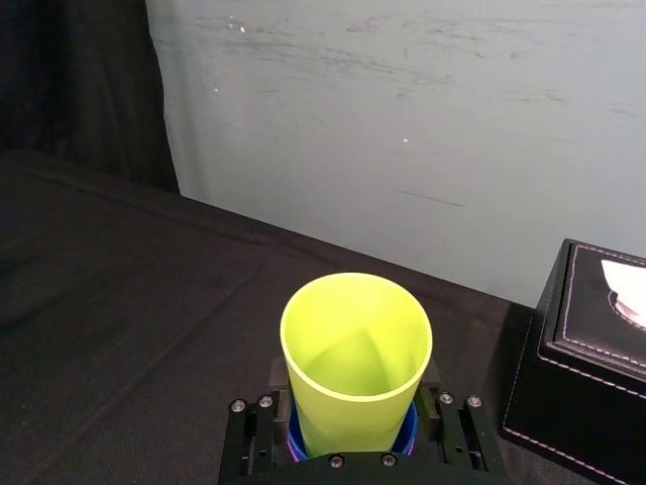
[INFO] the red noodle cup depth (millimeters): Not visible
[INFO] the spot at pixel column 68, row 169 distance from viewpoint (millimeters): 635
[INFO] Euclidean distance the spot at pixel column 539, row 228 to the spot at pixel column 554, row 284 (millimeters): 363
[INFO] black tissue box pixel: column 597, row 355
